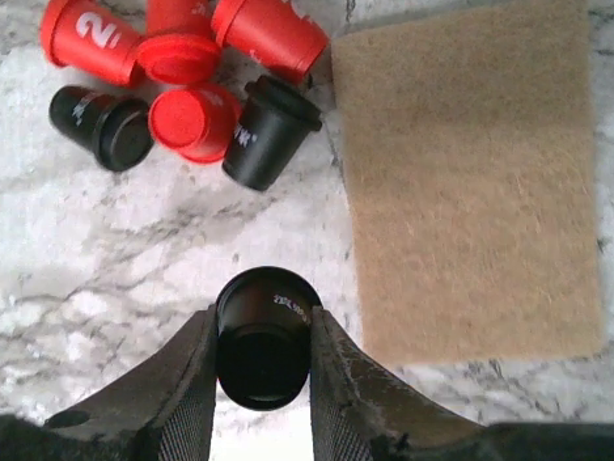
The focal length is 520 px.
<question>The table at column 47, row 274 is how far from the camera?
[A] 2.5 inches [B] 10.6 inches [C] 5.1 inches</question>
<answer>[B]</answer>
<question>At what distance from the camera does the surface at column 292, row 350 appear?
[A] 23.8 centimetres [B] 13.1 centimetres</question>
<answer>[B]</answer>
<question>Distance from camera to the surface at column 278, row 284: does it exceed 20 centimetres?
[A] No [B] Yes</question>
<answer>[A]</answer>
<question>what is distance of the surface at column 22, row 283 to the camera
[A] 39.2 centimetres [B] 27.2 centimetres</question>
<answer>[B]</answer>
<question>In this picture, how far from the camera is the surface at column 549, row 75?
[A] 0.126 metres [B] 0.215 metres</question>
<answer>[B]</answer>
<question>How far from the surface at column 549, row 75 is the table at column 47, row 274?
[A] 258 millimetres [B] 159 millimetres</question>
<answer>[A]</answer>
